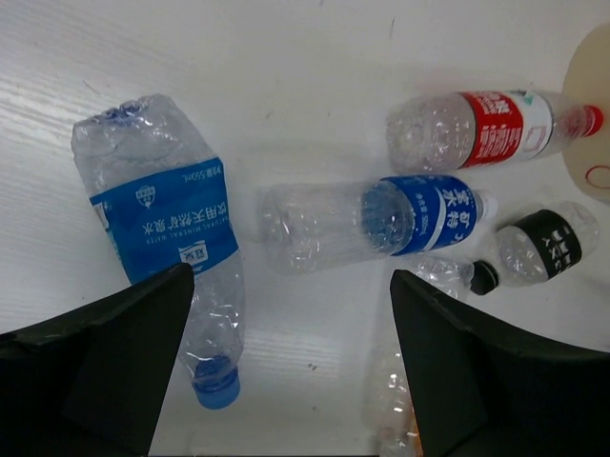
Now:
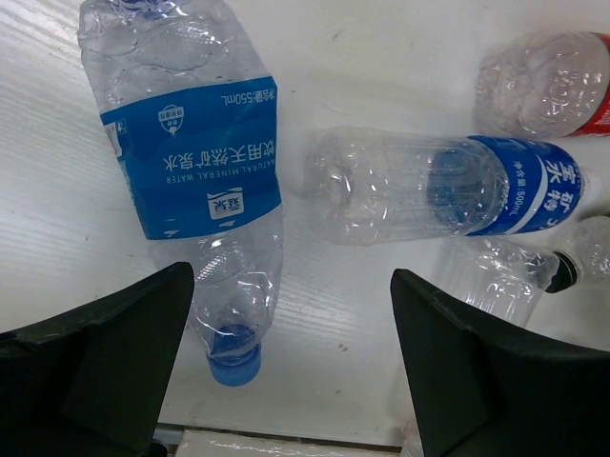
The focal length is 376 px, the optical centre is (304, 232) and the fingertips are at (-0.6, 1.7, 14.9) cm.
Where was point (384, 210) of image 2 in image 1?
[317, 244]
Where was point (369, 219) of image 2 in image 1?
[307, 252]
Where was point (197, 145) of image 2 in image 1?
[167, 212]
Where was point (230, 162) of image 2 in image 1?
[193, 222]
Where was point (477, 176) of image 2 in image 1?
[388, 209]
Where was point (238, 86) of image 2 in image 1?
[193, 167]
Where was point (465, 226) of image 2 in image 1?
[386, 248]
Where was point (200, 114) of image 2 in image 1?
[167, 190]
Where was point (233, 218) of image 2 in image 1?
[200, 264]
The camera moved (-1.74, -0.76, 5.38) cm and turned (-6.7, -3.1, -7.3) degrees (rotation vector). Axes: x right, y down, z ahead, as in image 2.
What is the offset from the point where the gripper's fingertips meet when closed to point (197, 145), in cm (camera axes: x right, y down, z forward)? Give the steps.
Match in image 1: (167, 212)
Lens distortion: small
Without the rotation = (167, 212) rotated by (6.7, 3.1, 7.3) degrees = (194, 152)
Parallax in y = 152 - 145 = 7 px, too small to triangulate
Depth ≈ 15.6 cm
Right of the camera = (x - centre x) · depth / focal length = (197 - 304) · 15.6 / 376 = -4.4 cm
Down from the camera = (y - centre y) · depth / focal length = (145 - 232) · 15.6 / 376 = -3.6 cm
From the fingertips = (right, down, depth) - fingertips = (-4.4, -3.6, 15.6) - (-0.6, 1.7, 14.9) = (-3.8, -5.3, 0.7) cm
Between the fingers? no
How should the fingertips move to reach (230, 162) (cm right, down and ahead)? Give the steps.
Match in image 1: (193, 222)
Lens distortion: small, but there's too little parallax to triangulate reliably
Depth ≈ 16.2 cm
Right of the camera = (x - centre x) · depth / focal length = (230 - 304) · 16.2 / 376 = -3.2 cm
Down from the camera = (y - centre y) · depth / focal length = (162 - 232) · 16.2 / 376 = -3.0 cm
From the fingertips = (right, down, depth) - fingertips = (-3.2, -3.0, 16.2) - (-0.6, 1.7, 14.9) = (-2.6, -4.7, 1.3) cm
Between the fingers? no
